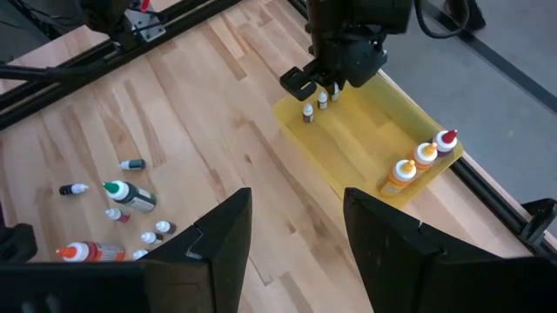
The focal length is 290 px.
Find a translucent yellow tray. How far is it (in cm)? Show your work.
Pixel: (362, 135)
Edge pixels: (320, 171), (405, 97)
Size in the image = sqrt((405 - 320)^2 + (171 - 97)^2) = 113 px
Real size ≈ 19.4 cm
Depth = focal length * real size / size in the image = 290 * 19.4 / 113 = 49.8 cm
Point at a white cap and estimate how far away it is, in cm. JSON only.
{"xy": [308, 108], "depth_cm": 50.5}
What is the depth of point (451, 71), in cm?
151.8
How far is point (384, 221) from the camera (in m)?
0.081
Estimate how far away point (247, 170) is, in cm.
51.2
